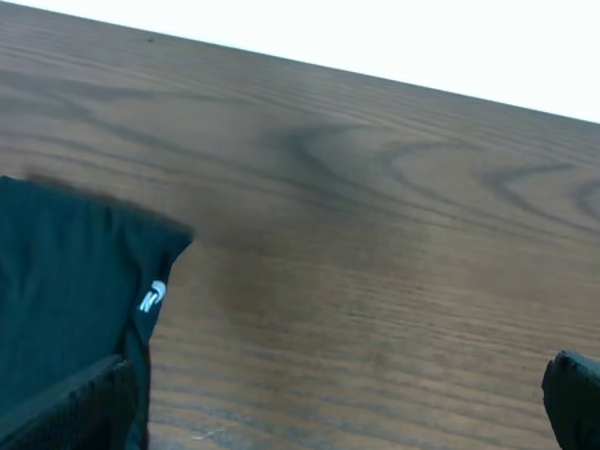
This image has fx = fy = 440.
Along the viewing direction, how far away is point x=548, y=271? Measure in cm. 36.9
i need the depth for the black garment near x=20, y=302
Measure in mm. 302
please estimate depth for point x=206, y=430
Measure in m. 0.292
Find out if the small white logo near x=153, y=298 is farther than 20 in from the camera Nope
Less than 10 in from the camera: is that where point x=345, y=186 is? Nope
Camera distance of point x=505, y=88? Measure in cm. 42.8
